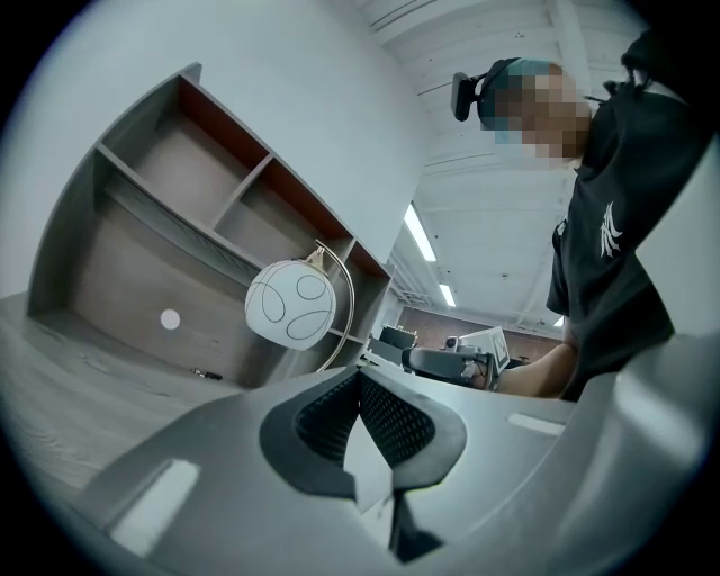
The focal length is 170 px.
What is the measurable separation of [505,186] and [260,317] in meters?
2.346

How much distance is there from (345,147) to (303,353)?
32.55 inches

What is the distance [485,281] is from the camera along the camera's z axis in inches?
121.72

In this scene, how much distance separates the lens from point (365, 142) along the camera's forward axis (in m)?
0.654

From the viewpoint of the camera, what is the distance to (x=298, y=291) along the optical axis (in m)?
0.199

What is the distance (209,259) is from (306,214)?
0.967ft

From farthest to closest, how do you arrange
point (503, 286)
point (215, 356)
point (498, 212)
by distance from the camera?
point (503, 286)
point (498, 212)
point (215, 356)

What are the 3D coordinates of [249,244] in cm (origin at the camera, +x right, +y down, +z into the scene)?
(-30.0, -10.9, 40.6)

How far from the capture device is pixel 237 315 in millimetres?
401

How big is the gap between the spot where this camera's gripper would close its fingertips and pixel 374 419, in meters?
0.036

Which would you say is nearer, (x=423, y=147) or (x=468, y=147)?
(x=423, y=147)

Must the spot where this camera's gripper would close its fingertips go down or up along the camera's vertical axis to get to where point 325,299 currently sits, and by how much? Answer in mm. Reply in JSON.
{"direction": "up", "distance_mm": 34}

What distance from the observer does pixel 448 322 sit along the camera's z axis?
4621 mm

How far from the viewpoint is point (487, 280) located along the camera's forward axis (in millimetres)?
3033

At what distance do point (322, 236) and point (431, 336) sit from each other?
4939mm

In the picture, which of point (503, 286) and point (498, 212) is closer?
point (498, 212)

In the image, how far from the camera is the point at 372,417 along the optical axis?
0.086m

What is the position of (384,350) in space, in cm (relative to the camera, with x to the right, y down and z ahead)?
(39.1, 108.8, 270.2)

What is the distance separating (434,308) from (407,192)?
4.737 meters

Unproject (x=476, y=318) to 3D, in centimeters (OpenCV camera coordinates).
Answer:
(330.5, 97.2, 426.9)

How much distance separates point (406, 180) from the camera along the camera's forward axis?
91.5 centimetres

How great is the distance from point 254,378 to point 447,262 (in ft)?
11.472

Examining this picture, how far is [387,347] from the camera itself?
269.9 cm

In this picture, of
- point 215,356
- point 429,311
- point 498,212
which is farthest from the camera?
point 429,311

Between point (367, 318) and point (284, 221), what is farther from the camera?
point (367, 318)

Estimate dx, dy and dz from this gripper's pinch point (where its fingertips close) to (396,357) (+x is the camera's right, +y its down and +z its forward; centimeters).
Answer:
(55.7, 108.5, 241.6)

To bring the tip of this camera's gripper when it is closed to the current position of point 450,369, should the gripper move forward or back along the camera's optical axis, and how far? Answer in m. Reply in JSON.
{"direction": "forward", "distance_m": 0.082}
